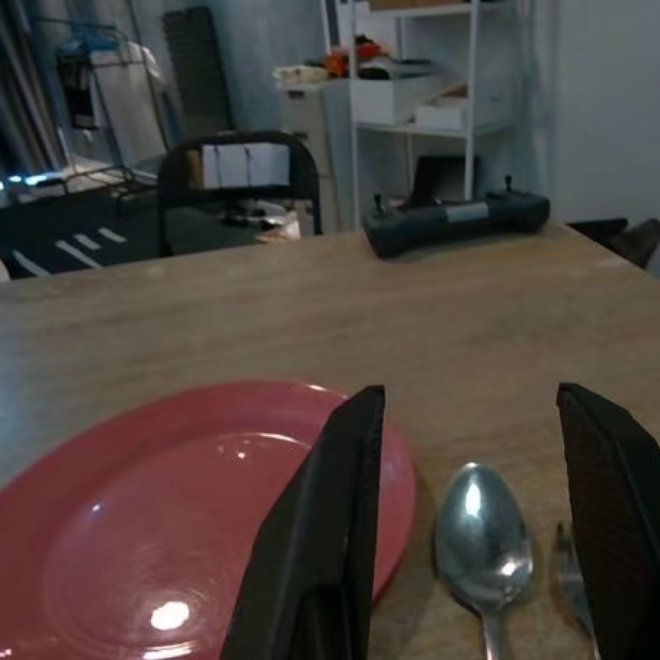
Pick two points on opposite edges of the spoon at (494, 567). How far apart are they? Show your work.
True span ~ 3.8 cm
Opposite edges: (448, 590), (532, 550)
Span in the image = sqrt((532 - 448)**2 + (590 - 550)**2) = 93 px
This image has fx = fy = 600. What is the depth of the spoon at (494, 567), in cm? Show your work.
Depth = focal length * true span / span in the image = 600 * 3.8 / 93 = 24.5 cm
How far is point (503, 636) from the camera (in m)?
0.22
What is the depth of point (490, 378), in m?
0.39
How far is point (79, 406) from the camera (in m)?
0.40
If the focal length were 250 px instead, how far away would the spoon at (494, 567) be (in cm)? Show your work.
Depth = focal length * true span / span in the image = 250 * 3.8 / 93 = 10.2 cm
